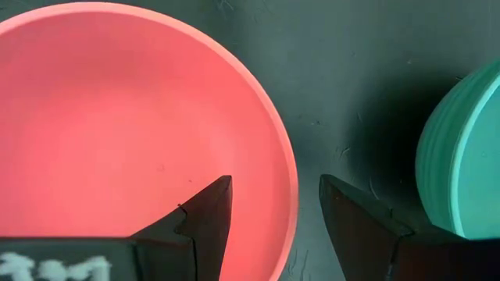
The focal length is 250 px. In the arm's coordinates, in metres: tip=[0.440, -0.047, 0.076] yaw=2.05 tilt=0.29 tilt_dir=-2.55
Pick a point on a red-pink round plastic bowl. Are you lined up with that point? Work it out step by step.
Red-pink round plastic bowl: pixel (139, 116)
Where the gripper would land: (273, 177)
Offset right in the image ≈ -0.081 m
Offset up in the image ≈ 0.030 m
Image right, in the arm's axes = (cos(yaw), sin(yaw)) = (cos(2.05), sin(2.05)) = (-0.461, 0.887)
Image up, in the arm's axes = (-sin(yaw), cos(yaw)) = (-0.887, -0.461)
Move = offset right · image right + offset up · image up = -0.081 · (-0.461, 0.887) + 0.030 · (-0.887, -0.461) = (0.011, -0.086) m
Target = tip + move = (0.440, -0.047) + (0.011, -0.086) = (0.451, -0.133) m
Length of the move = √(0.011² + (-0.086)²) = 0.087 m
Lined up (within 0.02 m)? 0.087 ≥ 0.02, so no
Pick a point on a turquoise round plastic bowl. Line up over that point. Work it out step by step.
Turquoise round plastic bowl: pixel (457, 165)
Where the gripper would land: (273, 177)
Offset right in the image ≈ 0.085 m
Offset up in the image ≈ 0.008 m
Image right, in the arm's axes = (cos(yaw), sin(yaw)) = (cos(2.05), sin(2.05)) = (-0.461, 0.887)
Image up, in the arm's axes = (-sin(yaw), cos(yaw)) = (-0.887, -0.461)
Move = offset right · image right + offset up · image up = 0.085 · (-0.461, 0.887) + 0.008 · (-0.887, -0.461) = (-0.046, 0.072) m
Target = tip + move = (0.440, -0.047) + (-0.046, 0.072) = (0.394, 0.025) m
Length of the move = √((-0.046)² + 0.072²) = 0.085 m
Lined up before the move (within 0.02 m)? 0.085 ≥ 0.02, so no
